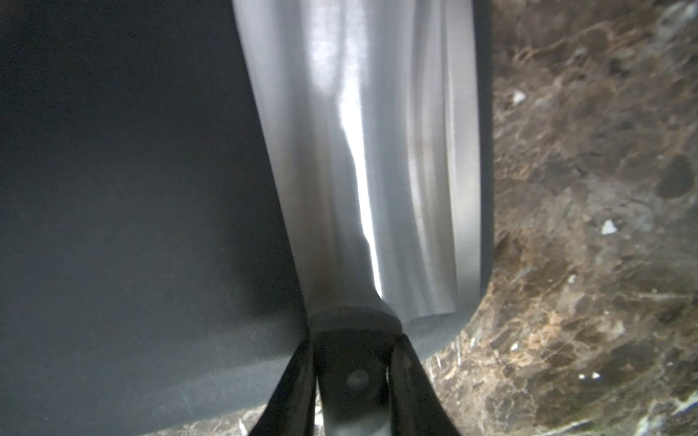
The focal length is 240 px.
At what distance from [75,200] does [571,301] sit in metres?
0.199

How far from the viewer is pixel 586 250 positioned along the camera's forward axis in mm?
106

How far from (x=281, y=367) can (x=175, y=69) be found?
0.365ft

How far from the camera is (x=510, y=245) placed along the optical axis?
0.102 meters

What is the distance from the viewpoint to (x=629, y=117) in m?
0.092

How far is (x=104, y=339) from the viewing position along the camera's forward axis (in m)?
0.093

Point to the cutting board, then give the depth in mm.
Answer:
(131, 189), 80 mm

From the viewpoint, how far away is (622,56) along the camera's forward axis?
0.086m

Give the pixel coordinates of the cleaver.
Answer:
[358,151]

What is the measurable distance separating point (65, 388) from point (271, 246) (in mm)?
99

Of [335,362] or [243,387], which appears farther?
[243,387]

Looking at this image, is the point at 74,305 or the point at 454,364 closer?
the point at 74,305

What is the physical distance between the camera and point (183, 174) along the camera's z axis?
0.271ft

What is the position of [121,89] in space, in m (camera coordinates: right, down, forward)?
(-0.067, -0.035, 0.074)

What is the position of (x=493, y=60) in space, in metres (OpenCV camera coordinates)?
(0.051, -0.049, 0.083)

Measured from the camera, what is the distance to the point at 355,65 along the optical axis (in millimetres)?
84

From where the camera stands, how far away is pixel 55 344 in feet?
0.303

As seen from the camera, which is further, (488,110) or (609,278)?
(609,278)

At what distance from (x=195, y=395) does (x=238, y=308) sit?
45 millimetres
